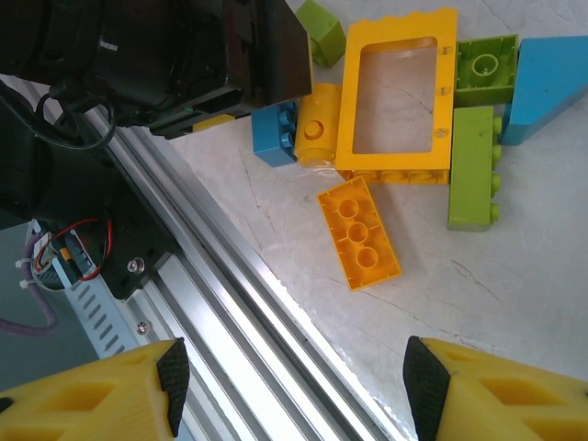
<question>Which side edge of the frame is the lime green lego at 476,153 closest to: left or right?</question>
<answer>right</answer>
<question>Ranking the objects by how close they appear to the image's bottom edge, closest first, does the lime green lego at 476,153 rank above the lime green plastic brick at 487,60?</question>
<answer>yes</answer>
